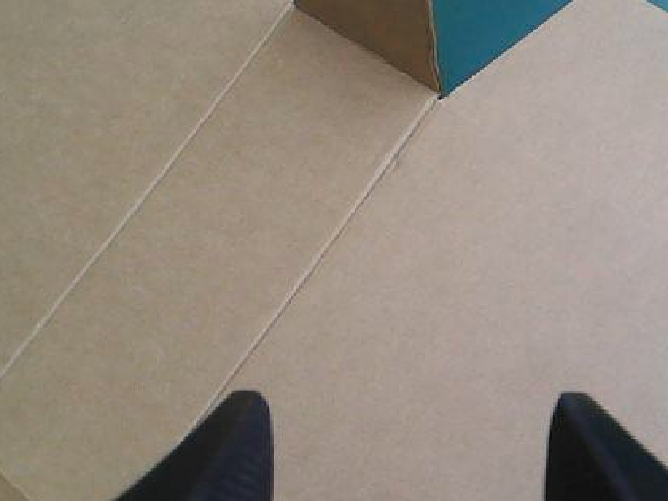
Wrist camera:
230 millimetres: is pixel (280, 102) farther than that from the camera? Return JSON.
Answer:
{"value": true}
Give the depth of pixel (322, 159) relative to the camera. I need it in mm. Return JSON.
Answer:
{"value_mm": 402}
Compute the depth of pixel (419, 328) in camera coordinates. I need it in mm. Return JSON.
Answer:
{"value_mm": 372}
If you measured straight from pixel (347, 396) to pixel (10, 474) with a ruler, what would you get in mm? Return JSON.
Answer:
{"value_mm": 169}
